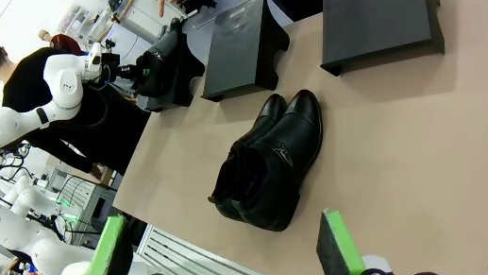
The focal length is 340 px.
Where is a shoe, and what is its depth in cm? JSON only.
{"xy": [280, 157], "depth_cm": 55.1}
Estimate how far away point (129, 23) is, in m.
3.821
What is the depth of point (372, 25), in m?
0.503
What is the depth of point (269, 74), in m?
0.771
